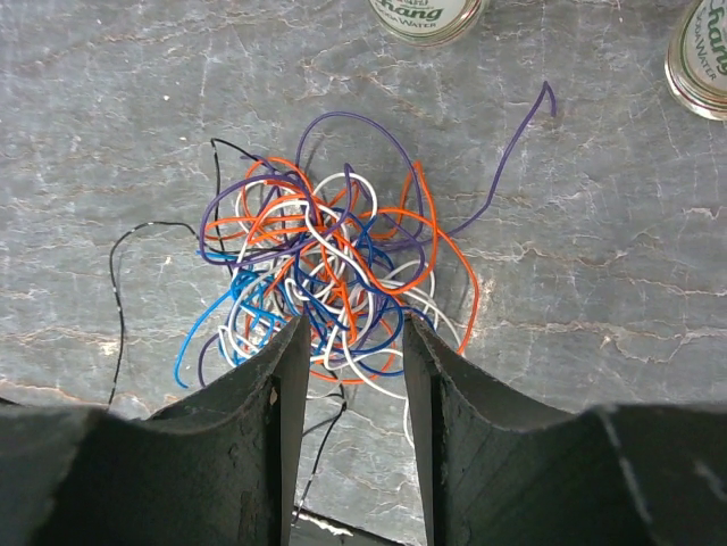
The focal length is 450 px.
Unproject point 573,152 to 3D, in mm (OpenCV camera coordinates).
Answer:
(110, -63, 229)

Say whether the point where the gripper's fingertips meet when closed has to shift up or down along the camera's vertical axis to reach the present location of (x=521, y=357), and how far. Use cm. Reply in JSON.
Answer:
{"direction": "down", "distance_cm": 2.8}

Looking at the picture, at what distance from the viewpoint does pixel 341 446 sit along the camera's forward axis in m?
0.26

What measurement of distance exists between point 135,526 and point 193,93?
26.4 cm

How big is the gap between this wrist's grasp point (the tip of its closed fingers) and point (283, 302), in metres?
0.10

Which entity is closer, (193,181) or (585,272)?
(585,272)

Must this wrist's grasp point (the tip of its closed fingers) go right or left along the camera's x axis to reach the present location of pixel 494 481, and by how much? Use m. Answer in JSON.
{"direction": "right", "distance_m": 0.018}

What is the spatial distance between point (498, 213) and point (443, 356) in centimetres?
15.1

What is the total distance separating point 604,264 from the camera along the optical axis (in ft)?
0.76

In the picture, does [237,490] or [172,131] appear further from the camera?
[172,131]

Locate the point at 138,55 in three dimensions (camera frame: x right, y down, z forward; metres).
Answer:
(-0.133, -0.130, 0.262)

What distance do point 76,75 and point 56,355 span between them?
7.01 inches

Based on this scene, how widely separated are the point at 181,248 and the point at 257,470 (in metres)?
0.22

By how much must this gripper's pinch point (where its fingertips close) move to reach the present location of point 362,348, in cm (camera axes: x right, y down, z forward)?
(0.3, 2.4, 10.3)

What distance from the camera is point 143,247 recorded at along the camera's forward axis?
0.27m

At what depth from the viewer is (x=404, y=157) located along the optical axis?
0.23m

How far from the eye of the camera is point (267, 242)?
23.7 cm

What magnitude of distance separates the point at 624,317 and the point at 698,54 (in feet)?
0.41

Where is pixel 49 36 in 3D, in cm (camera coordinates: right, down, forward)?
(-19.2, -14.5, 27.0)

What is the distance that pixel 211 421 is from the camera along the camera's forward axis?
0.228 feet

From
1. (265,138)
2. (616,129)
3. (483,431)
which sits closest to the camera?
(483,431)

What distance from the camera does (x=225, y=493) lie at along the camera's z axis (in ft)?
0.19

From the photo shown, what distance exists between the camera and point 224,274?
26.5cm

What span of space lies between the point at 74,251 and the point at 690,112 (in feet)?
1.17

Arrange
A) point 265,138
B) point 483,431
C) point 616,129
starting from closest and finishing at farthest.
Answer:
point 483,431, point 616,129, point 265,138

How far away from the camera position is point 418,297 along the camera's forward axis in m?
0.25

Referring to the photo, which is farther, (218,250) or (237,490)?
(218,250)
